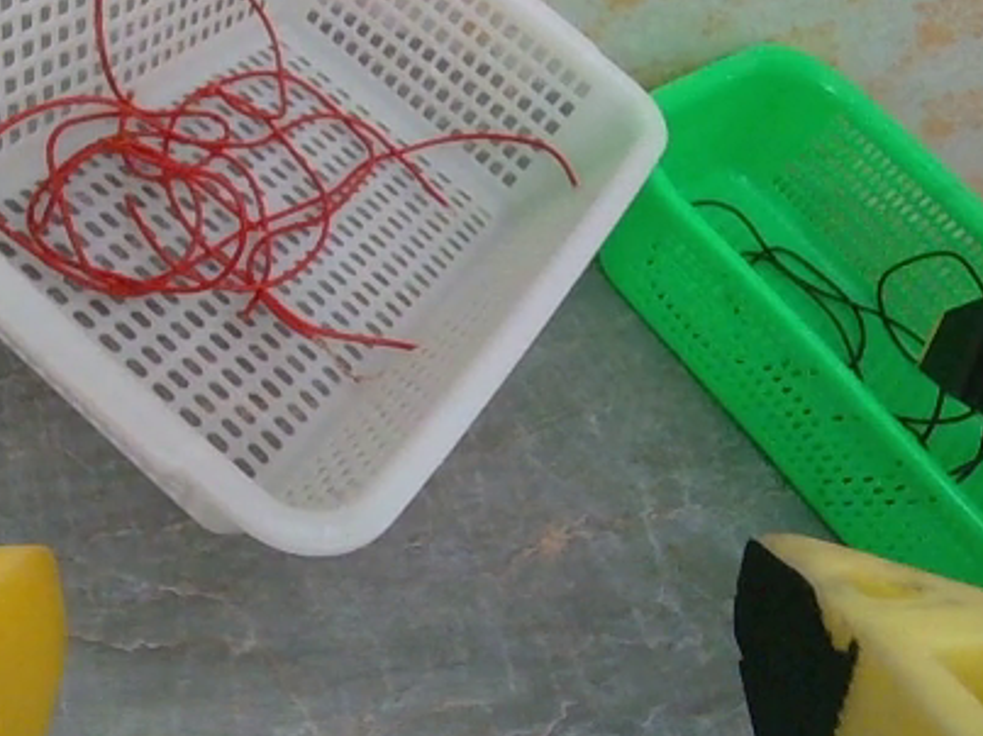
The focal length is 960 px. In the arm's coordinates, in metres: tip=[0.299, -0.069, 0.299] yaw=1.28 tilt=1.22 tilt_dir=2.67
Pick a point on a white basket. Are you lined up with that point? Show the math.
White basket: at (420, 452)
Spot straight below the gripper: below the picture
Offset right in the picture ≈ 0.094 m
Offset up in the picture ≈ 0.124 m
Picture right, in the arm's axes = (cos(yaw), sin(yaw)) = (cos(1.28), sin(1.28)) = (0.287, 0.958)
Picture up, in the arm's axes = (-sin(yaw), cos(yaw)) = (-0.958, 0.287)
Move = offset right * picture right + offset up * picture up = 0.094 * (0.287, 0.958) + 0.124 * (-0.958, 0.287) = (-0.092, 0.126) m
New position = tip + move = (0.299, -0.069) + (-0.092, 0.126) = (0.207, 0.057) m
Distance to move = sqrt((-0.092)^2 + 0.126^2) = 0.156 m
Lined up (within 0.02 m)? 0.156 >= 0.02, so no
